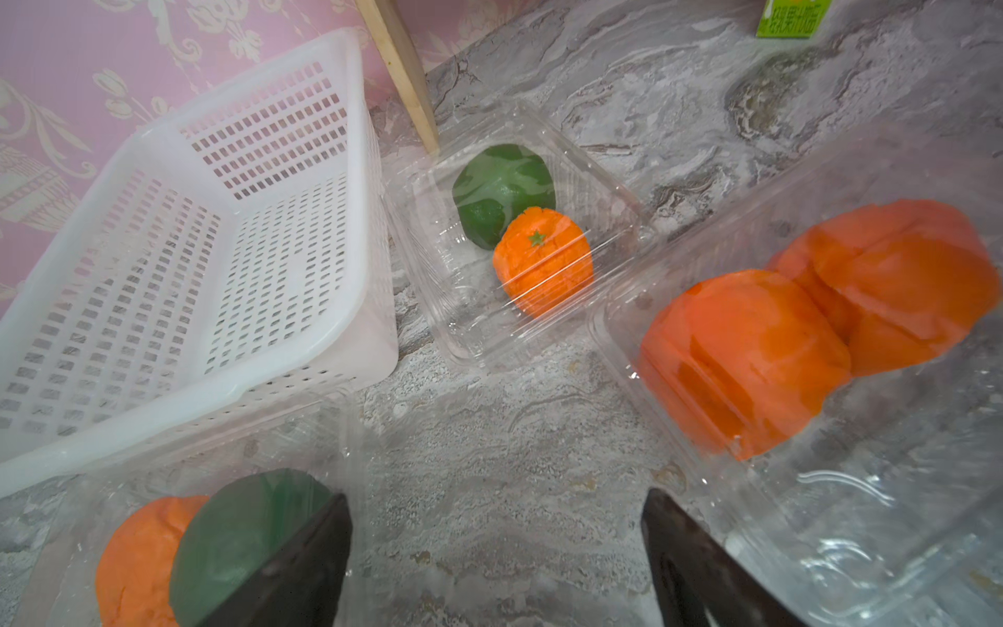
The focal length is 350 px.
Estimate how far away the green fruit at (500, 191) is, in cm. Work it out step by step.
Physical size ≈ 6.7 cm
Edge pixels: (460, 218), (544, 163)
Size in pixels = √((544 − 460)² + (218 − 163)²) = 100 px
Distance = focal length × physical size / size in pixels = 350 × 6.7 / 100 = 23.4 cm
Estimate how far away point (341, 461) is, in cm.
23.3
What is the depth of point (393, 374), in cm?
25.6
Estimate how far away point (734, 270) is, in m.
0.223
